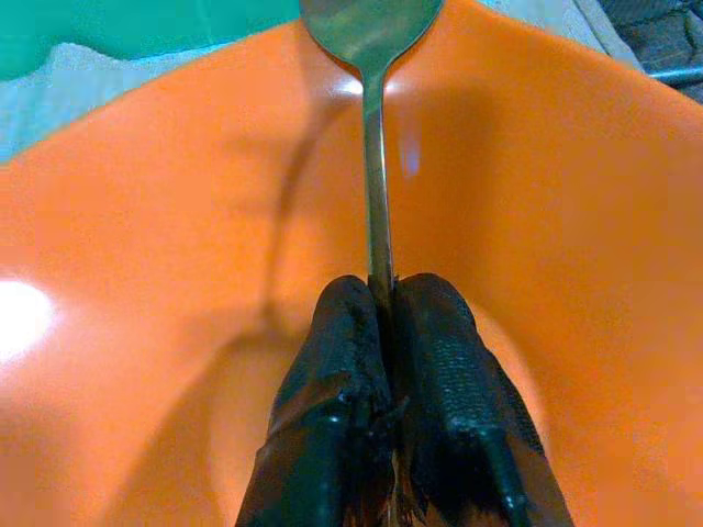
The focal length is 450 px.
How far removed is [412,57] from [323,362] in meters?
0.10

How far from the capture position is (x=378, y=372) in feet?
0.22

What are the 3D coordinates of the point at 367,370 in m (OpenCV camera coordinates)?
(0.002, 0.016, 0.065)

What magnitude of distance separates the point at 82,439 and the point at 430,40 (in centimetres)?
14.7

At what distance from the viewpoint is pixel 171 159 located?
0.13m

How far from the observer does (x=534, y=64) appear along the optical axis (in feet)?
0.41

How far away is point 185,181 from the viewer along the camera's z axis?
0.436 feet

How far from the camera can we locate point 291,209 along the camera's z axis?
5.63 inches

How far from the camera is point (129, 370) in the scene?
12.7 centimetres

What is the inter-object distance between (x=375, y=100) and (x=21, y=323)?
111 millimetres

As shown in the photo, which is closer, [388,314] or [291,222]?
[388,314]

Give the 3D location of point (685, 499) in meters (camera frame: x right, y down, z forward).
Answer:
(0.072, 0.052, 0.097)

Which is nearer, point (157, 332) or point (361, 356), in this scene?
point (361, 356)

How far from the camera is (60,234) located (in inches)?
4.66

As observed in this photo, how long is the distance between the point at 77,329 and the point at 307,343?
82 millimetres

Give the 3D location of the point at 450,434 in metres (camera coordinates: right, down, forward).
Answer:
(0.013, 0.023, 0.057)

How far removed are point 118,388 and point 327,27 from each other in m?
0.12

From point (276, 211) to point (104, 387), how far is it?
0.07 m

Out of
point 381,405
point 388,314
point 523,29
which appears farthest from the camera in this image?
point 523,29

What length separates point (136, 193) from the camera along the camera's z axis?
12.7 centimetres

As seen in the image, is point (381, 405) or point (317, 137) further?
point (317, 137)

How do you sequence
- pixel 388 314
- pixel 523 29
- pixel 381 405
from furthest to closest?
pixel 523 29
pixel 388 314
pixel 381 405

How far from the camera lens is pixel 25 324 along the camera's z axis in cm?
11.3
